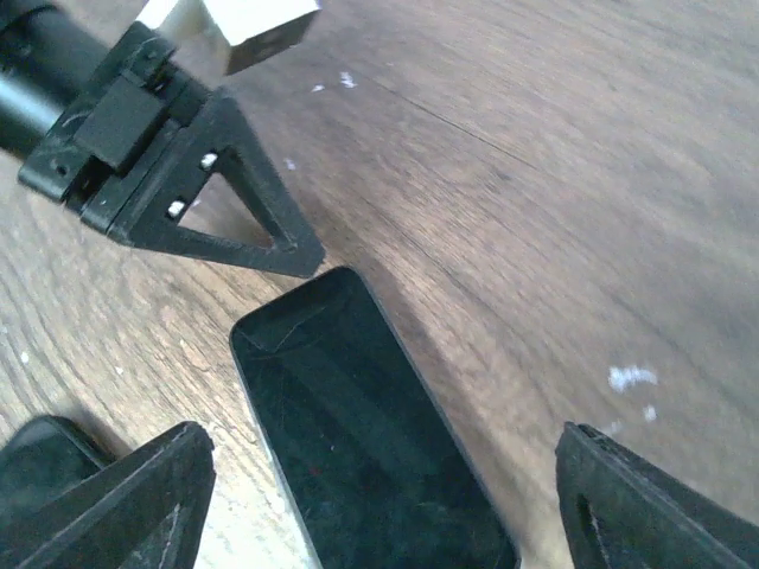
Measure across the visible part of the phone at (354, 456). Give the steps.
Real span ~ 7.0 cm
Edges: (289, 492), (439, 410)
Apparent span = sqrt((439 - 289)**2 + (492 - 410)**2) = 171 px
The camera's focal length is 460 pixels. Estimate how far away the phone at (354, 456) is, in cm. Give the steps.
Distance = focal length * real span / apparent span = 460 * 7.0 / 171 = 18.8 cm
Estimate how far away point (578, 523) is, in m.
0.088
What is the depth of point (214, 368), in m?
0.231
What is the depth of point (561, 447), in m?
0.097
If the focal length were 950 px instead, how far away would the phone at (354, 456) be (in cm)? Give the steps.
Distance = focal length * real span / apparent span = 950 * 7.0 / 171 = 38.9 cm
